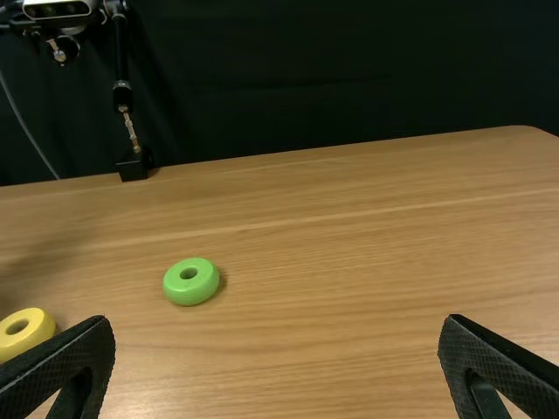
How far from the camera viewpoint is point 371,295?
0.993 feet

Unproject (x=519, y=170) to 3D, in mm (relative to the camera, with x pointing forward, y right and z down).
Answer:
(464, 339, -56)

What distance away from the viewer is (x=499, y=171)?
47.0 centimetres

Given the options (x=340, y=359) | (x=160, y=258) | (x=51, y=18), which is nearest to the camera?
(x=340, y=359)

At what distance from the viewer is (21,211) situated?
1.749 ft

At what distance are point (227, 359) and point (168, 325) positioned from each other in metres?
0.07

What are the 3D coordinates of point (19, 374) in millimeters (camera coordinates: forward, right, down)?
(63, -48, 31)

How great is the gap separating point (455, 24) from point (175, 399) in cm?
71.8

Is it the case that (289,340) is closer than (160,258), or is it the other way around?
(289,340)

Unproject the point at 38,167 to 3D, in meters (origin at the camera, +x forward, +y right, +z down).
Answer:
(0.741, -0.519, -0.097)

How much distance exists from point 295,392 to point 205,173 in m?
0.41

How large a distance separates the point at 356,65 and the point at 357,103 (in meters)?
0.07

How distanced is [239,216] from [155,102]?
15.20 inches

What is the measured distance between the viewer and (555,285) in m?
0.29

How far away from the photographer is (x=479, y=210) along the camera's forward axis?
1.295ft

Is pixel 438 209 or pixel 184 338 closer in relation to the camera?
pixel 184 338

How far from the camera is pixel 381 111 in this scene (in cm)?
68.5

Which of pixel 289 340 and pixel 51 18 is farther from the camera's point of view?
pixel 51 18

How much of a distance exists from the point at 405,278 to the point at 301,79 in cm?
47.4

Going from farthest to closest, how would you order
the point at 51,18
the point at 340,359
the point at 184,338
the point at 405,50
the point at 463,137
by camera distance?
1. the point at 405,50
2. the point at 463,137
3. the point at 51,18
4. the point at 184,338
5. the point at 340,359

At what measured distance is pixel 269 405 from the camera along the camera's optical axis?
229 mm

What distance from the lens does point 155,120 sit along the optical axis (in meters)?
0.70

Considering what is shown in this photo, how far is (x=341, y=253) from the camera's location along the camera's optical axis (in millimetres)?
357
